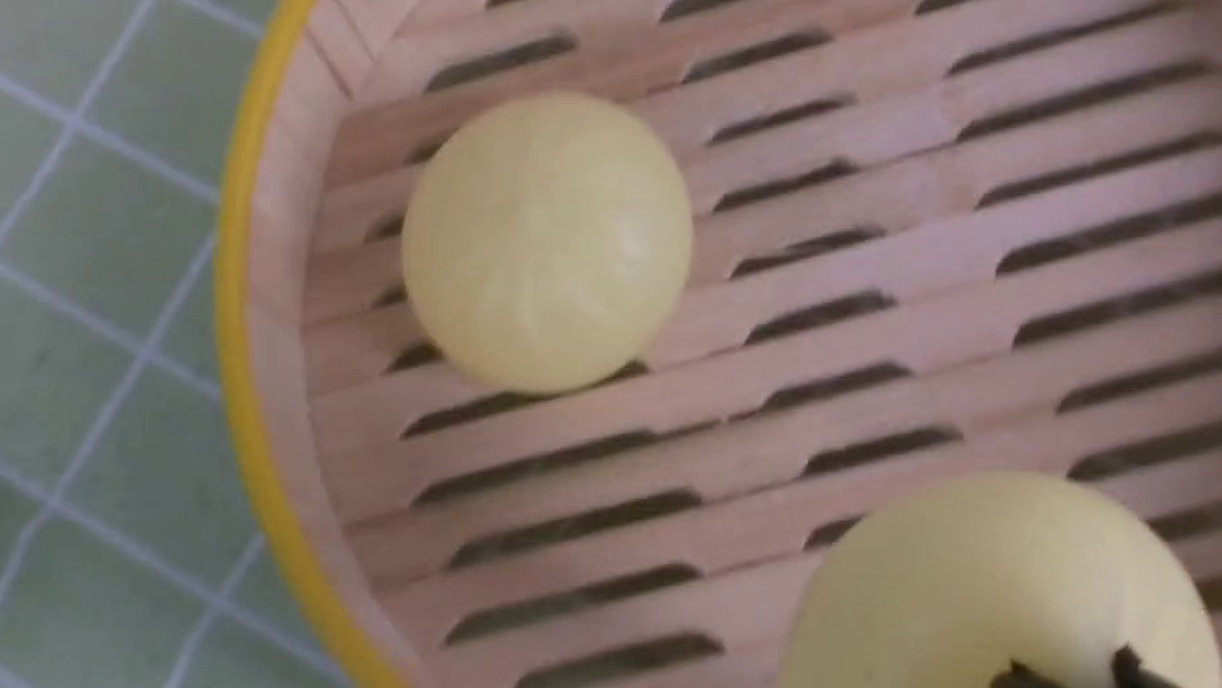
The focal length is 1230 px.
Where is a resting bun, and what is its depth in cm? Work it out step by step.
Pixel: (548, 239)
Endpoints: (440, 351), (657, 134)
Apparent span = sqrt((657 - 440)**2 + (351 - 134)**2) = 307 px
Real span ~ 5.7 cm
Depth = focal length * real span / apparent span = 1230 * 5.7 / 307 = 22.8 cm
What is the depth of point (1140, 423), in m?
0.231
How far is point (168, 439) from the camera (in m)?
0.292
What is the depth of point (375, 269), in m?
0.259
